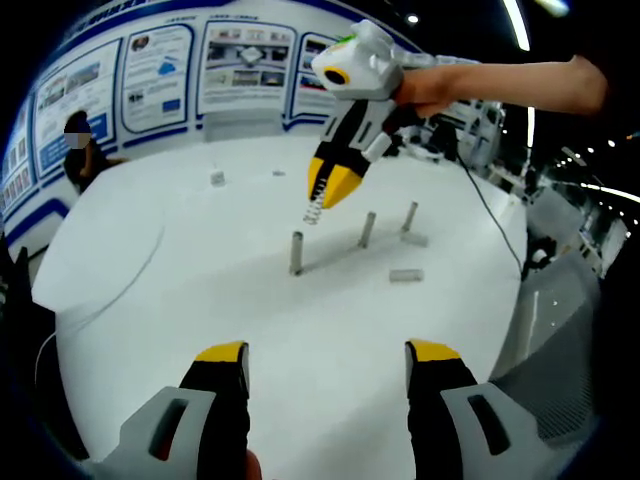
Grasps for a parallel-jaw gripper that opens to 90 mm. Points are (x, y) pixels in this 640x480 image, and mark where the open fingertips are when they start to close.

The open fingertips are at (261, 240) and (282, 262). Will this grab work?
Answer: No

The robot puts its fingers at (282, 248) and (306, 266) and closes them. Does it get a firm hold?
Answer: Yes

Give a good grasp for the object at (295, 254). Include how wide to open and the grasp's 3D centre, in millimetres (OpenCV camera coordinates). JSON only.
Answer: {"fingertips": [[276, 255], [316, 255]], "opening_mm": 47, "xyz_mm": [-32, 13, 246]}

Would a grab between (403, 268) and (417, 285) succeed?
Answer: Yes

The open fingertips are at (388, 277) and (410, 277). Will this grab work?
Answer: No

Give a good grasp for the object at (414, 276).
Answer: [[392, 264], [411, 292]]

